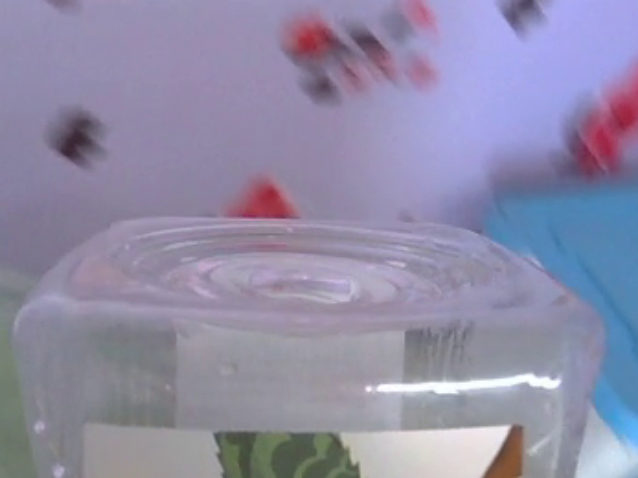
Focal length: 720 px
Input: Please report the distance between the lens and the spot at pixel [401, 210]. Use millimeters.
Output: 652 mm
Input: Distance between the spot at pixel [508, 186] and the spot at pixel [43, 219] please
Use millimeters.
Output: 405 mm
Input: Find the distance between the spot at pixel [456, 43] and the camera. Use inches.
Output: 21.4 in
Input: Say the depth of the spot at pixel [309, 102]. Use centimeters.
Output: 53.8 cm
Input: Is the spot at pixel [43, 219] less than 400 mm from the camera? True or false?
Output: false
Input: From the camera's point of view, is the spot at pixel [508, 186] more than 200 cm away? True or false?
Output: false
